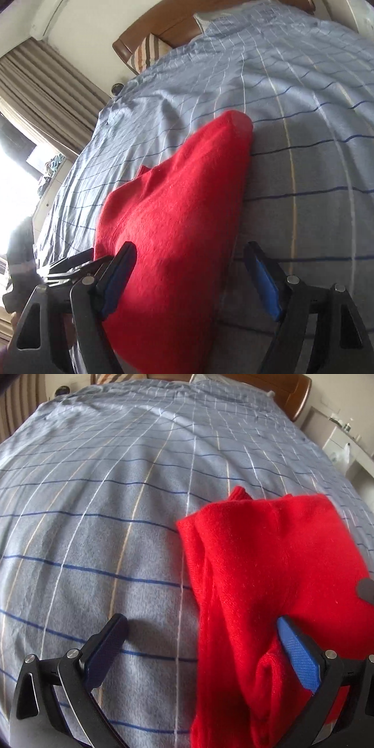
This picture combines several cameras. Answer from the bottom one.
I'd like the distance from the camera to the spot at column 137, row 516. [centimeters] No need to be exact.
It's about 15 centimeters away.
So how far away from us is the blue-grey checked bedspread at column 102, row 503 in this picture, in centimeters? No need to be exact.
The camera is 15 centimeters from the blue-grey checked bedspread at column 102, row 503.
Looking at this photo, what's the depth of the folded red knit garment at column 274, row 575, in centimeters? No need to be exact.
11 centimeters or so.
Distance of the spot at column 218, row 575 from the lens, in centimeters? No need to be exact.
It's about 11 centimeters away.
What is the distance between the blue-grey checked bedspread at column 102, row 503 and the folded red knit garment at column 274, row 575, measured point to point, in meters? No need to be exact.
About 0.15 meters.
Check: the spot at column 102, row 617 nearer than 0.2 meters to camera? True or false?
True.
